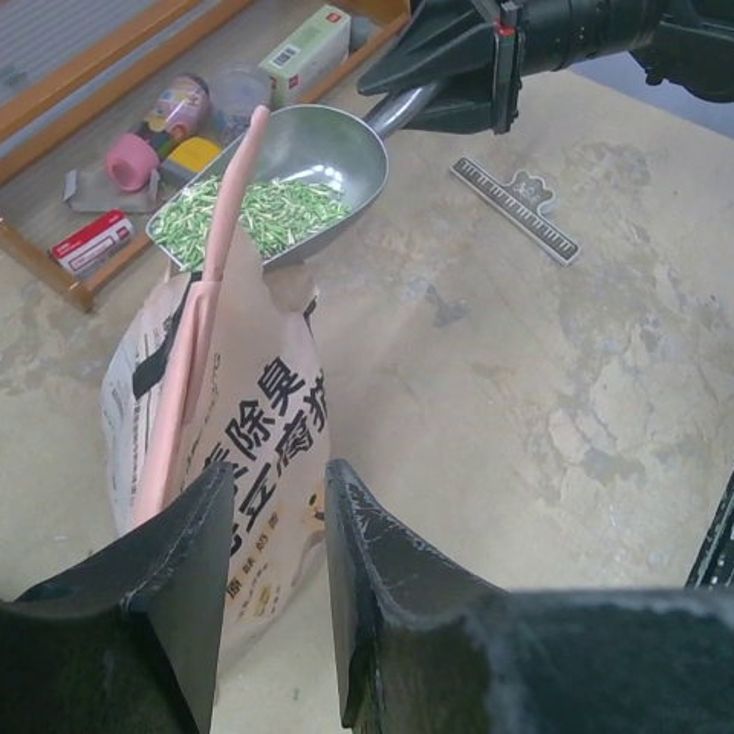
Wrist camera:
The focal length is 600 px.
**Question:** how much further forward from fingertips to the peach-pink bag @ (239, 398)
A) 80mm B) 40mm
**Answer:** A

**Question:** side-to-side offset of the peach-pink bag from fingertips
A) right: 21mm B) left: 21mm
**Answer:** B

